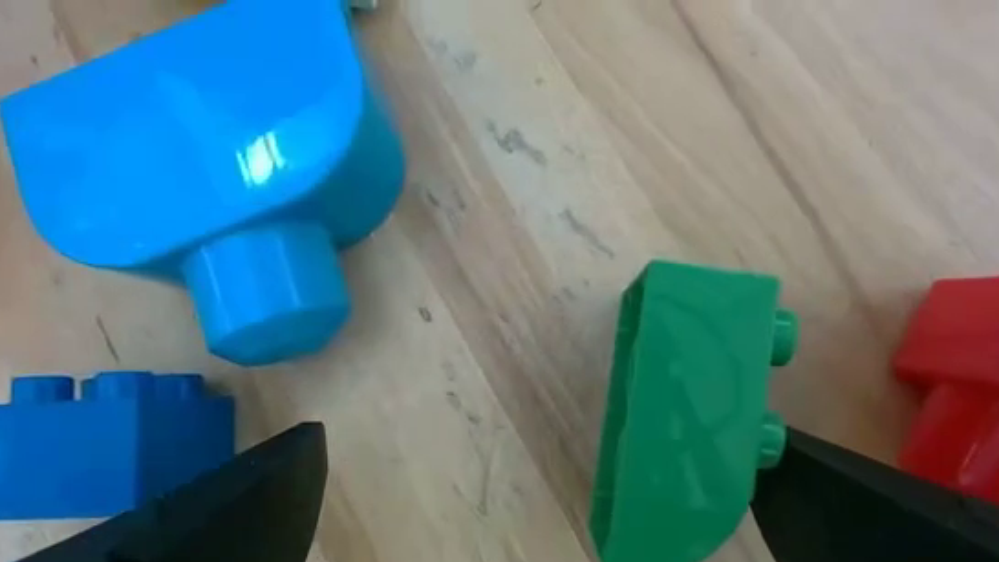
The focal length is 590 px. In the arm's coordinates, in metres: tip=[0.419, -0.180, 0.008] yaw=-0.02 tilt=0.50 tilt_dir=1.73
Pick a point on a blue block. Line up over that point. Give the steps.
Blue block: at (52, 456)
Going straight down, the gripper lands at: (528, 437)
Error right in the picture ≈ -0.077 m
Error up in the picture ≈ -0.003 m
Picture right, in the arm's axes = (cos(yaw), sin(yaw)) = (cos(-0.02), sin(-0.02)) = (1.000, -0.020)
Picture up, in the arm's axes = (-sin(yaw), cos(yaw)) = (0.020, 1.000)
Move = error right · picture right + error up · picture up = -0.077 · (1.000, -0.020) + (-0.003) · (0.020, 1.000) = (-0.077, -0.001) m
Goal = tip + move = (0.419, -0.180) + (-0.077, -0.001) = (0.342, -0.181) m
Distance to move = √((-0.077)² + (-0.001)²) = 0.077 m
Lined up before the move (within 0.02 m)? 0.077 ≥ 0.02, so no
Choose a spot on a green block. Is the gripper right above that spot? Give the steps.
Green block: at (694, 432)
Going straight down, the gripper lands at: (528, 437)
Error right in the picture ≈ 0.023 m
Error up in the picture ≈ 0.001 m
Picture right, in the arm's axes = (cos(yaw), sin(yaw)) = (cos(-0.02), sin(-0.02)) = (1.000, -0.020)
Picture up, in the arm's axes = (-sin(yaw), cos(yaw)) = (0.020, 1.000)
Move = error right · picture right + error up · picture up = 0.023 · (1.000, -0.020) + 0.001 · (0.020, 1.000) = (0.023, 0.001) m
Goal = tip + move = (0.419, -0.180) + (0.023, 0.001) = (0.442, -0.179) m
Distance to move = √(0.023² + 0.001²) = 0.023 m
Lined up (within 0.02 m)? 0.023 ≥ 0.02, so no
